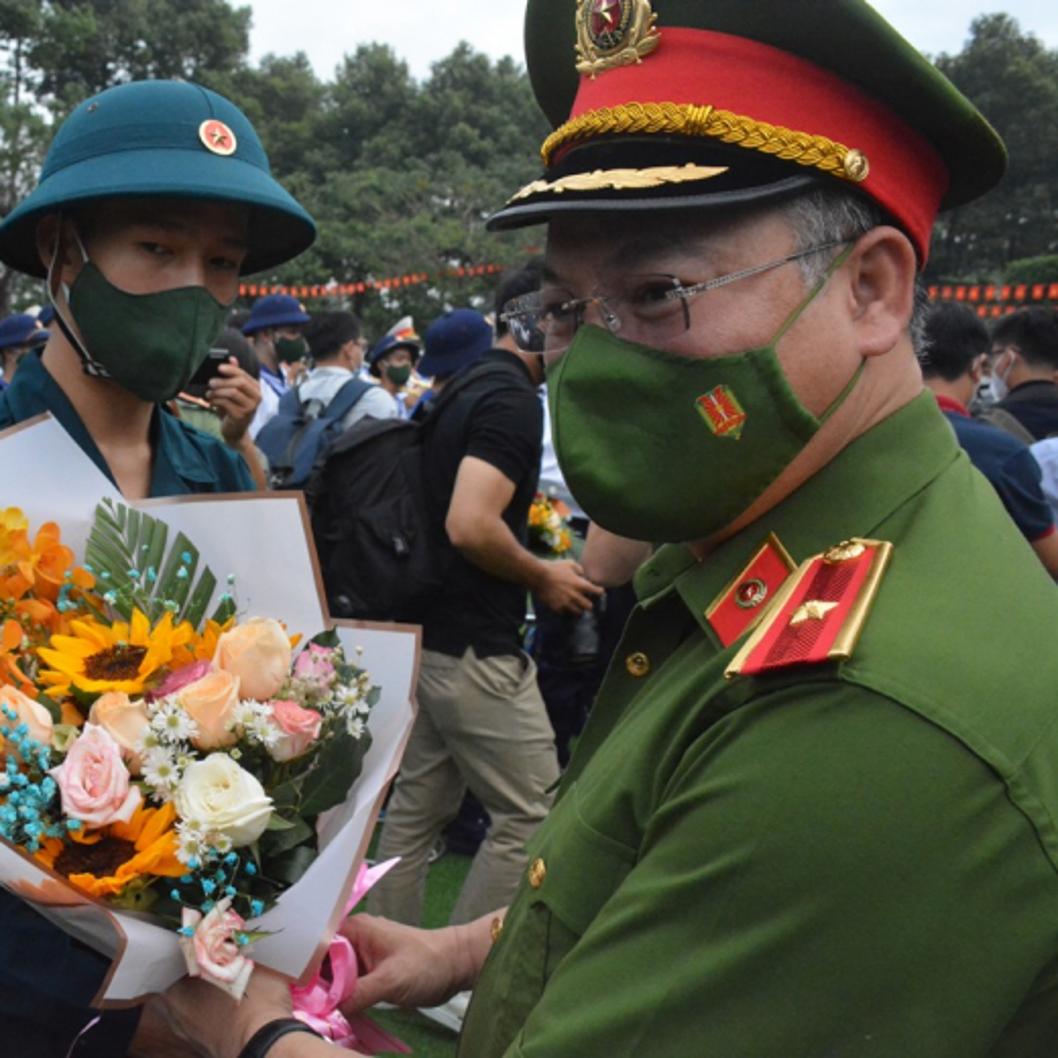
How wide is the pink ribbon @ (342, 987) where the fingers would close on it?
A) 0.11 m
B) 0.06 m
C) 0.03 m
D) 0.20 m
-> A)
